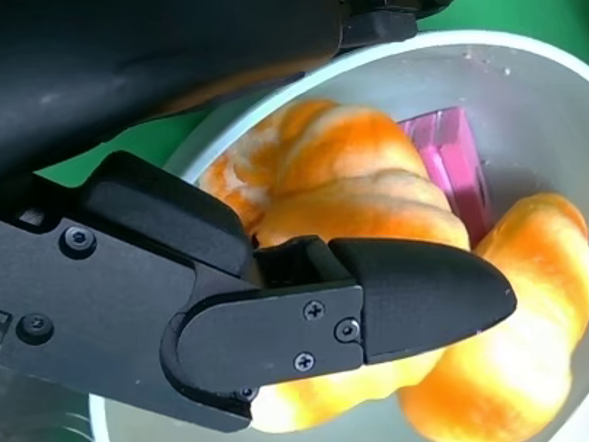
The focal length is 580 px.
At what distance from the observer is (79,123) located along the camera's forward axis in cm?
7.4

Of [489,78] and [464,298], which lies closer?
[464,298]

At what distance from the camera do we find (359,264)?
121 mm

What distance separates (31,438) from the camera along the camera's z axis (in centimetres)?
44.1

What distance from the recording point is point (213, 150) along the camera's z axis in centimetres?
15.7

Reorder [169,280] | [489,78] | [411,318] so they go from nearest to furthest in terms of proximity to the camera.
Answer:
[169,280] → [411,318] → [489,78]

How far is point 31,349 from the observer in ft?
0.323

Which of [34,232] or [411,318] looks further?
[411,318]

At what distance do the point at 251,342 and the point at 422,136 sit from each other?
15.7 cm

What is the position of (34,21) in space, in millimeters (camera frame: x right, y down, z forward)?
(-30, -23, 68)

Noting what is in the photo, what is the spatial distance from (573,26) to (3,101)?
261 mm

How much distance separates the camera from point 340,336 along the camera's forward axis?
0.117m

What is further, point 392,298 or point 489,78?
point 489,78

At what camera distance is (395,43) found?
0.149 m

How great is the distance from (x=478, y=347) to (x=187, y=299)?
11.6 cm

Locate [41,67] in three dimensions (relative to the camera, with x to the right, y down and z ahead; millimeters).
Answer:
(-29, -18, 69)

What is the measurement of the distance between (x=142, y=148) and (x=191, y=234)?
0.410ft

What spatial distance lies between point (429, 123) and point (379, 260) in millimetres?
135

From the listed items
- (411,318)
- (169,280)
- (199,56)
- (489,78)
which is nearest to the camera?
(199,56)

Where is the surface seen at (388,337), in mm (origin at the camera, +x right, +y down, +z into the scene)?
(20, 25, 122)

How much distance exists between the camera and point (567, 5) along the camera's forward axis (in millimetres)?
249

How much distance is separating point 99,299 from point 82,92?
0.041 metres

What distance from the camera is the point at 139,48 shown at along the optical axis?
7.6 cm
